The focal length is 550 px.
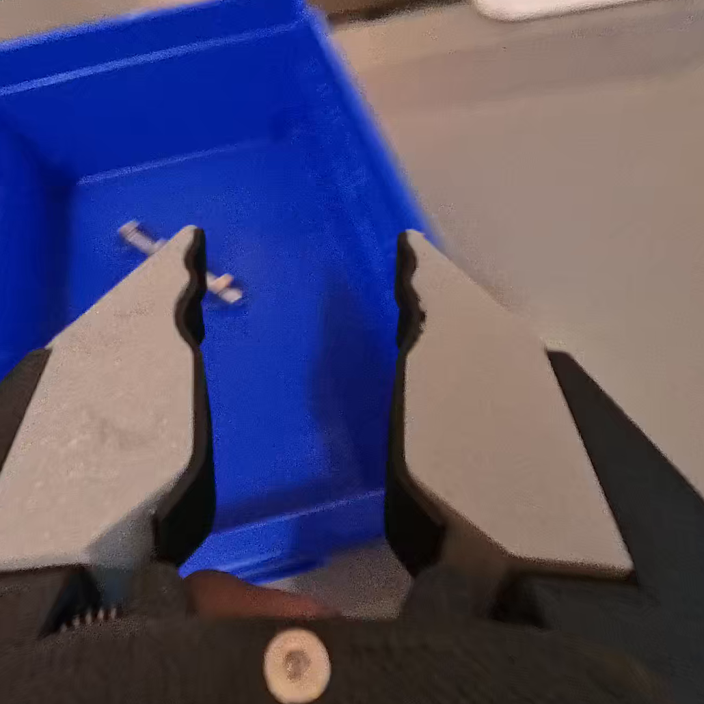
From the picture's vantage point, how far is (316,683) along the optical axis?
54 mm

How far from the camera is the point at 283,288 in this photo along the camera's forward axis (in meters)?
0.319

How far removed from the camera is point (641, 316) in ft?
1.010

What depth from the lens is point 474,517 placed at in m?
0.071

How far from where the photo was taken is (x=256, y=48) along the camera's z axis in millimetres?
319

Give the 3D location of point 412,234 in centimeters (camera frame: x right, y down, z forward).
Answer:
(1.3, -2.7, 12.5)

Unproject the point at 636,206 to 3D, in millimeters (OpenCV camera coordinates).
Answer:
(171, -90, 342)

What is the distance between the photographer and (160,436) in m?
0.077

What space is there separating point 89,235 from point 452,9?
0.354 meters

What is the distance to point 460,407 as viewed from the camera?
8.5 centimetres

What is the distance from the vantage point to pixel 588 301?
0.312 metres

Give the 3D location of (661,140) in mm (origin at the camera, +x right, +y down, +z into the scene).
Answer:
(202, -141, 367)

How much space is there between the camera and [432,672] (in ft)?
0.178
